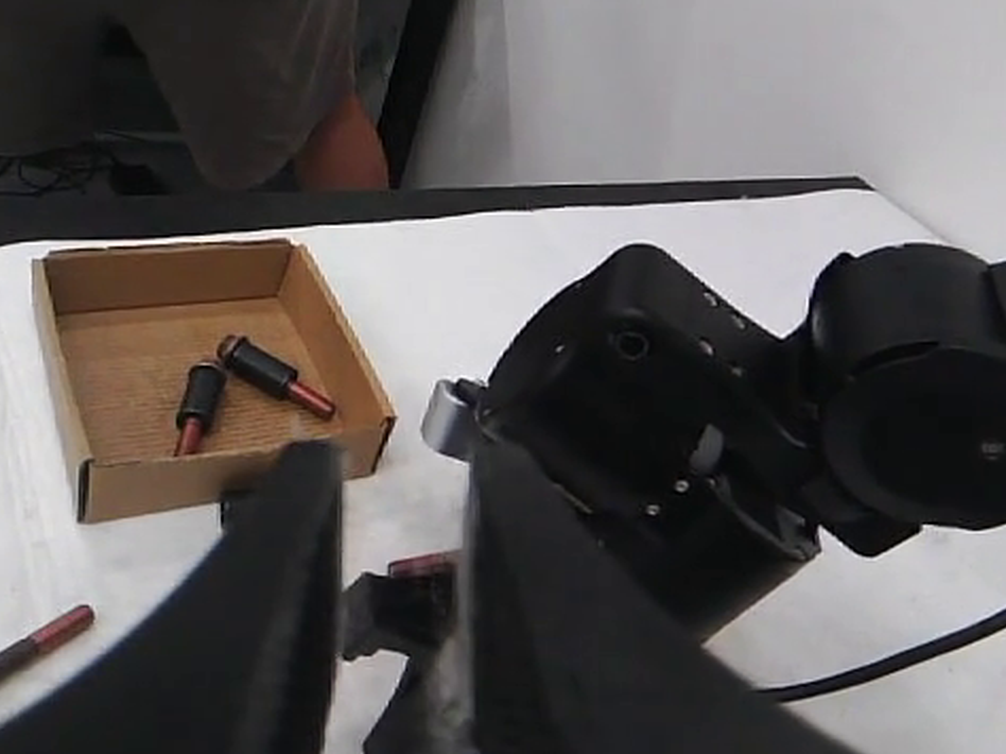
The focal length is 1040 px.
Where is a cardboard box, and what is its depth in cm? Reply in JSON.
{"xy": [128, 317], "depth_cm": 59.5}
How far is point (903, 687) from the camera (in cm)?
50.4
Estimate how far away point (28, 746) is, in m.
0.062
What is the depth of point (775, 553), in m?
0.294
